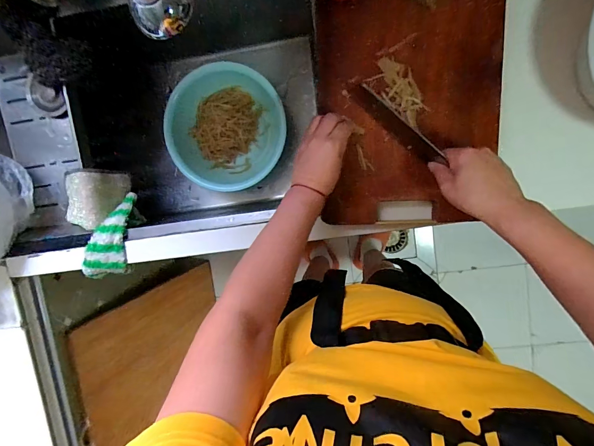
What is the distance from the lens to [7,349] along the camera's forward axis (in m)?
0.659

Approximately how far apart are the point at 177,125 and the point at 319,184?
0.399 metres

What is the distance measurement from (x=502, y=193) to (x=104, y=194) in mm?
593

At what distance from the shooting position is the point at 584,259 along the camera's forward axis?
29.6 centimetres

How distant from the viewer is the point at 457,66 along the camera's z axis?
44.8 cm

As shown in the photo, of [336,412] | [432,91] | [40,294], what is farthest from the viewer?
[40,294]

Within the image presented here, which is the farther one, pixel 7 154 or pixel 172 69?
pixel 172 69

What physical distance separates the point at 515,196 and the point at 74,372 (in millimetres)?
901

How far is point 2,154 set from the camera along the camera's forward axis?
570mm

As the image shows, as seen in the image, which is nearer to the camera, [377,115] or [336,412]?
[336,412]

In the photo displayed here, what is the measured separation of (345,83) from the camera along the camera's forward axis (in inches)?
18.27

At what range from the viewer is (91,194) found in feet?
1.772

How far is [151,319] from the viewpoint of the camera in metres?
0.948

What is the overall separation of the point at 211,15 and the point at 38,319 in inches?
28.99

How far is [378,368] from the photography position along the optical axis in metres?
0.246

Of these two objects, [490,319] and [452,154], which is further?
[490,319]

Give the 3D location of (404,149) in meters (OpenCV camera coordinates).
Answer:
(0.159, -0.107, 0.470)

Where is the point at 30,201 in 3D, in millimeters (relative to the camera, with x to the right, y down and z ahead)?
(-474, -37, 568)

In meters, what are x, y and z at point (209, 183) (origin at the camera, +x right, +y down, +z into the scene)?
(-0.195, -0.087, 0.711)

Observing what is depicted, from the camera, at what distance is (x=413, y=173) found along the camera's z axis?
472 mm

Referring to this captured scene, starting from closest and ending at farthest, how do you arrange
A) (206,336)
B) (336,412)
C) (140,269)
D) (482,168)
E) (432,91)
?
(336,412) < (206,336) < (482,168) < (432,91) < (140,269)

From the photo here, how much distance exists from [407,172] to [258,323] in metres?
0.312

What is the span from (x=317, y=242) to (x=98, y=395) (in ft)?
2.633
